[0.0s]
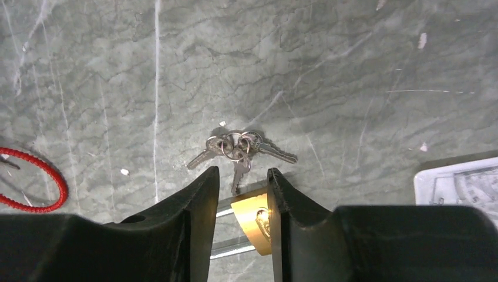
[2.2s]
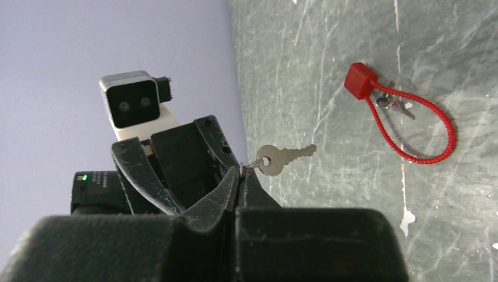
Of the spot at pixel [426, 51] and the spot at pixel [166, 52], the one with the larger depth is the spot at pixel [166, 52].
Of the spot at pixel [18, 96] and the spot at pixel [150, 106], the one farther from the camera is the spot at pixel [18, 96].
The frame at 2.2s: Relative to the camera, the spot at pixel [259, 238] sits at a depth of 0.032 metres.
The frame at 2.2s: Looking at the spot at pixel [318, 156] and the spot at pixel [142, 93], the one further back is the spot at pixel [318, 156].
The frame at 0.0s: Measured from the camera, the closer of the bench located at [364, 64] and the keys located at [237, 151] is the bench.
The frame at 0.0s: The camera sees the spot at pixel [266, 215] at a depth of 0.188 metres.
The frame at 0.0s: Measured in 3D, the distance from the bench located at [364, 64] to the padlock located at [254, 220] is 0.130 metres.
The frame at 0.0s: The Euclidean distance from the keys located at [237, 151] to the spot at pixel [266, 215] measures 0.052 metres.
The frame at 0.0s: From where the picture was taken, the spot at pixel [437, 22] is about 0.136 metres away.
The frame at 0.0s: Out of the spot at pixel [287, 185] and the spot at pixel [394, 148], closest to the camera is the spot at pixel [287, 185].
